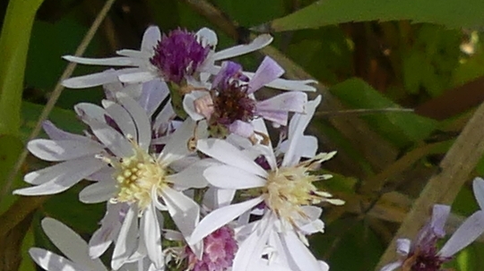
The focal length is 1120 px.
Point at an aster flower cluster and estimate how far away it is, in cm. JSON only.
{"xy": [191, 201], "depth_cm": 8.6}
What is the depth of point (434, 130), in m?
0.127
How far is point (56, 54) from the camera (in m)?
0.130
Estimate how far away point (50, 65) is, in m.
0.130
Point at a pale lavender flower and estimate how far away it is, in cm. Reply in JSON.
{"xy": [163, 58], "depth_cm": 8.6}
